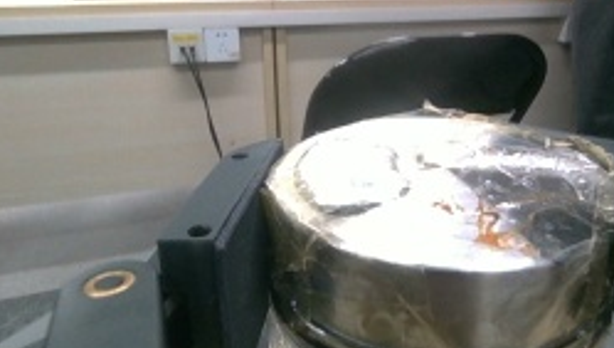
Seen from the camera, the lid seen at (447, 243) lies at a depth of 6.6 cm.
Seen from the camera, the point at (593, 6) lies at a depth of 125.8 cm.
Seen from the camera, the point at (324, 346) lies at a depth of 7.4 cm.
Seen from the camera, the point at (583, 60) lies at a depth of 131.3 cm.
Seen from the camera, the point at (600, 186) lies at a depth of 7.6 cm.
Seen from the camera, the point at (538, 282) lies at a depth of 6.2 cm.
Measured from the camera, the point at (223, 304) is 7.4 cm away.
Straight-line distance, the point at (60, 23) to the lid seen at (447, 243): 142.0 cm.
